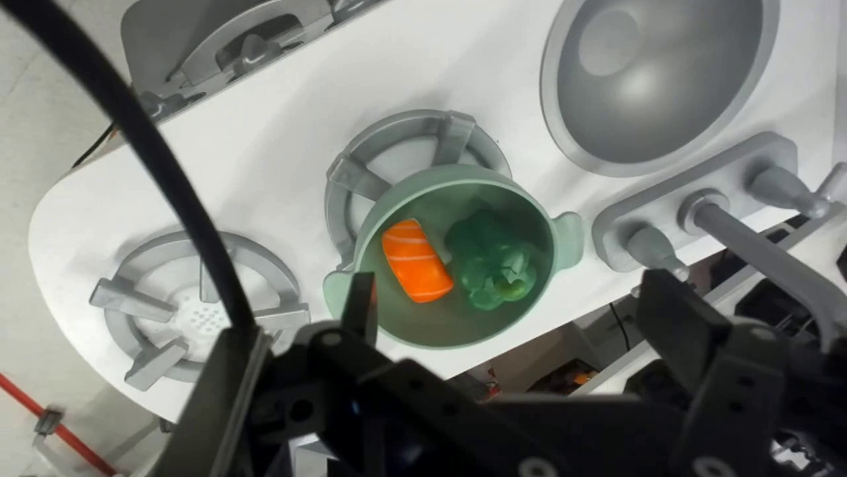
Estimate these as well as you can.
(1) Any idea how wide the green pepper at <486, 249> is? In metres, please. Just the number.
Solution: 0.046
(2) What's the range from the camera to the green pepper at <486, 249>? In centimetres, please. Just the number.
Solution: 28.0
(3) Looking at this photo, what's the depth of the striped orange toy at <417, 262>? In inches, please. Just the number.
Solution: 11.2
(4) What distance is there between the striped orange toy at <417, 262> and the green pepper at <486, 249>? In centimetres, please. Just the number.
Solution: 4.1
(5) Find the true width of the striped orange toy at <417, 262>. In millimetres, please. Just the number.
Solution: 28
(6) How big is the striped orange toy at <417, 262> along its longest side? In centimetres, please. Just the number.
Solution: 5.3
